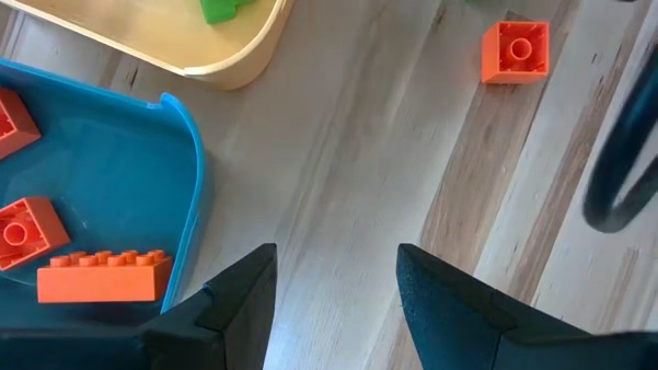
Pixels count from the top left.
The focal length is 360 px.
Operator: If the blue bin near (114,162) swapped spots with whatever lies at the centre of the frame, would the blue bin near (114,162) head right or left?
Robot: right
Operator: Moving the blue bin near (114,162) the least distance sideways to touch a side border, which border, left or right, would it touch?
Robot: left
